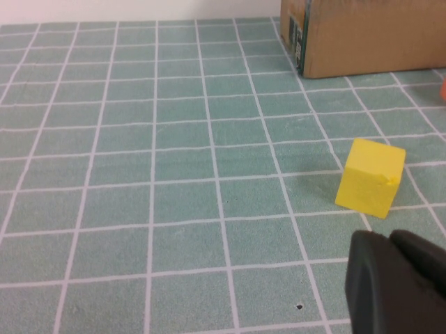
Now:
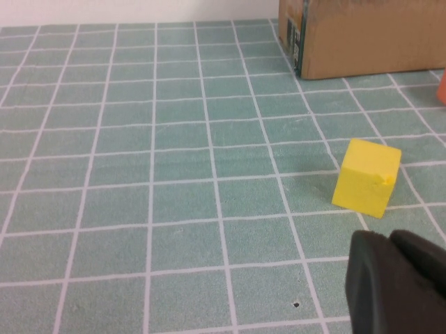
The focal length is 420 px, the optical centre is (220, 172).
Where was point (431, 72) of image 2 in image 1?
[434, 71]
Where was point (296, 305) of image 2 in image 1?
[299, 307]
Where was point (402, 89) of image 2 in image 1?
[405, 88]
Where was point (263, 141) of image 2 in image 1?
[265, 140]
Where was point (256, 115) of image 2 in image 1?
[257, 114]
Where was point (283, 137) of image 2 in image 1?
[286, 136]
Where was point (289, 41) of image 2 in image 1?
[291, 39]
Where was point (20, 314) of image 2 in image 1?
[19, 315]
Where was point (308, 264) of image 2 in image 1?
[311, 265]
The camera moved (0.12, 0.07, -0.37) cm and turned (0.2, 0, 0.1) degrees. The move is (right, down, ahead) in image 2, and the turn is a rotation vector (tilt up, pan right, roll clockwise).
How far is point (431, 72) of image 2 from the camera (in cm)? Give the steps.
Match in image 1: (434, 71)
Lens distortion: small
Without the rotation = (434, 71) rotated by (-0.2, 0, -0.1) degrees = (434, 72)
Disparity in x = 434 - 431 = 3 px, too small to triangulate
Depth ≈ 44.3 cm
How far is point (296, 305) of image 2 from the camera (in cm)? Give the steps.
Match in image 1: (299, 307)
Lens distortion: small
Without the rotation = (299, 307) rotated by (-0.2, 0, -0.1) degrees = (299, 308)
Disparity in x = 299 - 296 = 3 px, too small to triangulate
Depth ≈ 24.3 cm
